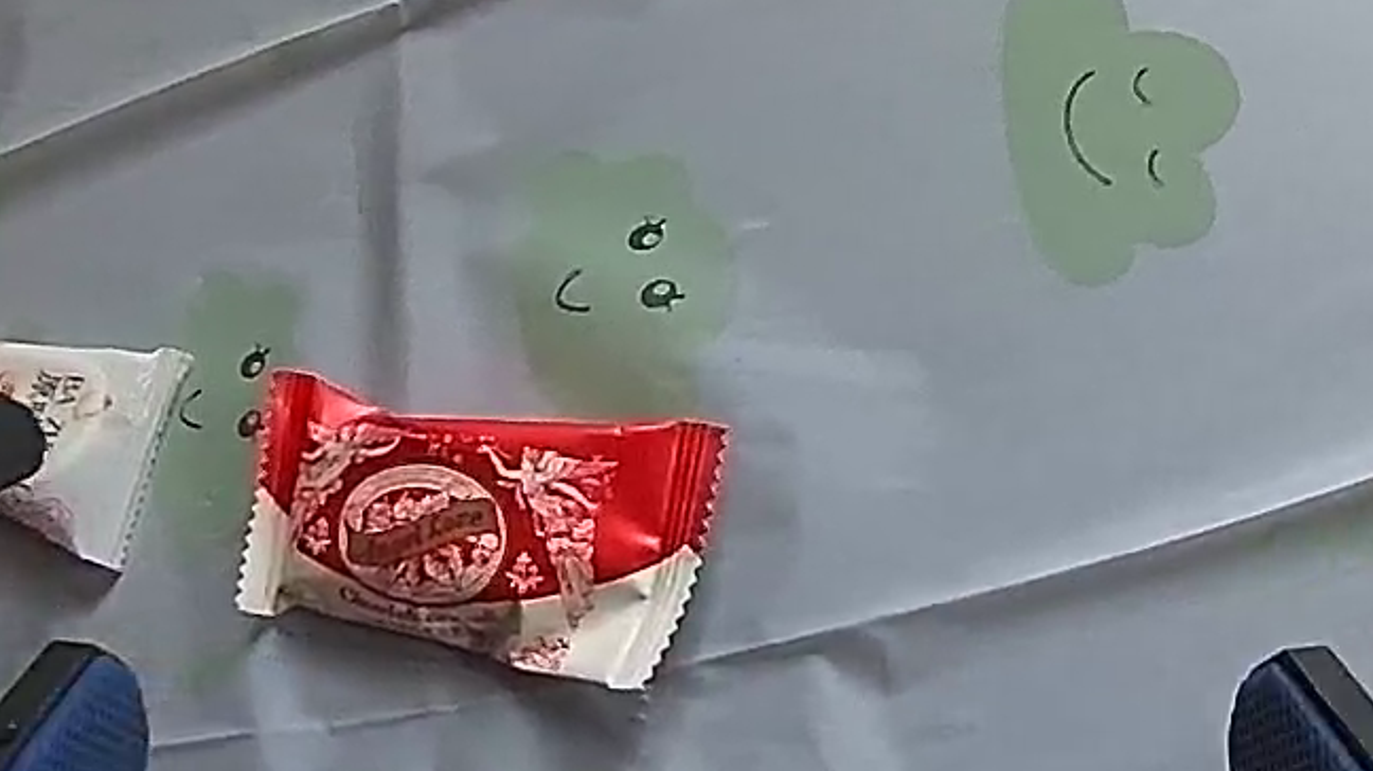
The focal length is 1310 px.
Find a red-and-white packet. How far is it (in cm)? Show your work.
Position in the image: (537, 545)
Edges: (464, 646), (495, 420)
Size in pixels = √((495 − 464)² + (646 − 420)²) = 228 px
Physical size ≈ 4.1 cm
Depth = focal length × physical size ÷ size in pixels = 1310 × 4.1 ÷ 228 = 23.6 cm
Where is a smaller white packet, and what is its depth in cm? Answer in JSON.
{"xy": [100, 401], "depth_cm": 26.8}
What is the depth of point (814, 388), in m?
0.228
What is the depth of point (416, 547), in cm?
22.3
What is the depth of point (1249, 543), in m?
0.190
